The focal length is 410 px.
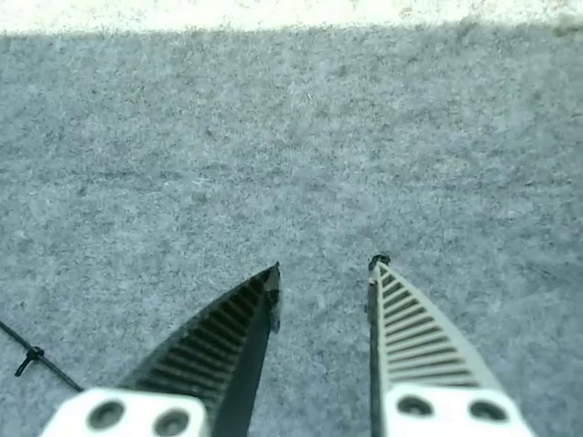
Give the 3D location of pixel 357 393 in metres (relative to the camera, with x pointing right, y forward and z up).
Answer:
(0.025, 0.156, -0.066)

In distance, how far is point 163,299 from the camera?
0.586ft

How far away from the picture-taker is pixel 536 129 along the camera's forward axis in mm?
172

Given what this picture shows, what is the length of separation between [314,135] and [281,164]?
2.0cm

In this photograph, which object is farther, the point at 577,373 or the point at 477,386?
the point at 577,373

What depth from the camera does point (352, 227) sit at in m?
0.172

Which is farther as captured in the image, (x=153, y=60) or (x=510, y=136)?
(x=153, y=60)

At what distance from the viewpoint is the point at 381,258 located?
16.6cm

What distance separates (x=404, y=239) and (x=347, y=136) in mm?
53

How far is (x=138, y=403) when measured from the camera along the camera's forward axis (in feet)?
0.251

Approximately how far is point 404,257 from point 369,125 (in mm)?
61

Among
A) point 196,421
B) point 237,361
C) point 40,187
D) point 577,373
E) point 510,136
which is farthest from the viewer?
point 40,187

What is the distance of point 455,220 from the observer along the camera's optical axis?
167 mm

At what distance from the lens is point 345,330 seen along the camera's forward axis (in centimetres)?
16.2

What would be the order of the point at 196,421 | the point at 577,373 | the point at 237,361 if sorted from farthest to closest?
the point at 577,373
the point at 237,361
the point at 196,421

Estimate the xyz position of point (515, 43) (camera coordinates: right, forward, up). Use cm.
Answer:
(10.0, 18.4, 7.8)

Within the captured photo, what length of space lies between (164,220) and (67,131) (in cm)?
7.6

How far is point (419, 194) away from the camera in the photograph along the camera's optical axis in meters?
0.172

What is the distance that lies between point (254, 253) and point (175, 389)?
9.5 centimetres

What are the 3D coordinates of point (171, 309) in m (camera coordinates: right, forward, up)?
(-0.051, 0.177, -0.039)

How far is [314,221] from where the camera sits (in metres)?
0.176

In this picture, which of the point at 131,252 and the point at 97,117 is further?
the point at 97,117

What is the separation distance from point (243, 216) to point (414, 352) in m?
0.107
